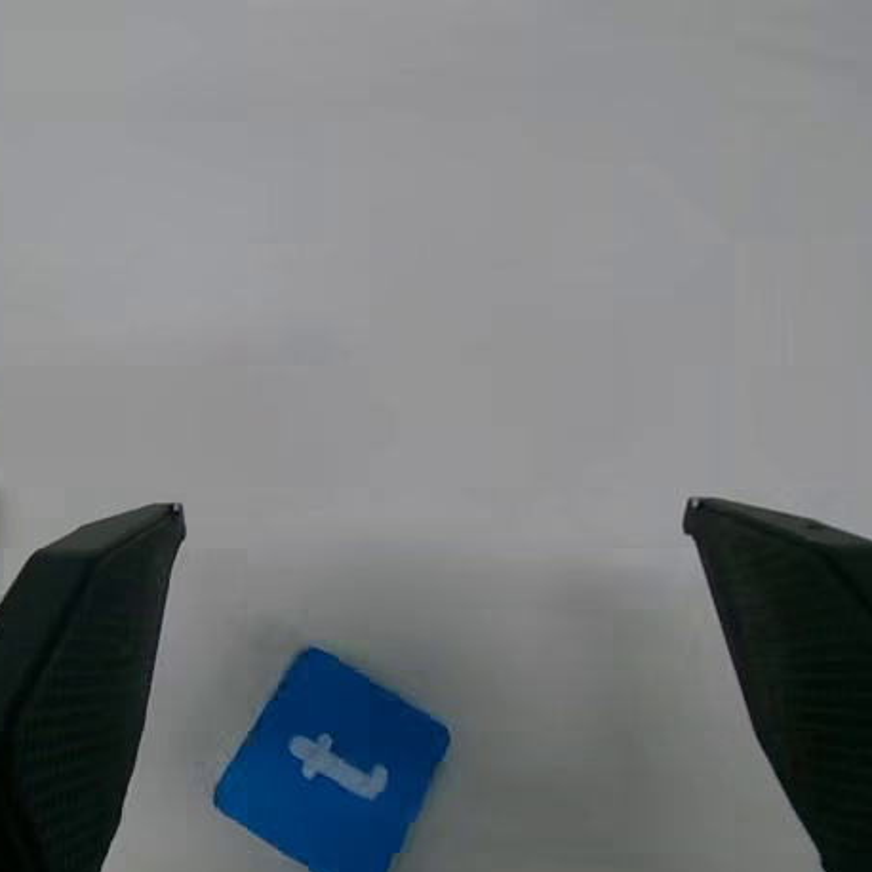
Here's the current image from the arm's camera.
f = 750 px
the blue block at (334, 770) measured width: 3.0 cm.
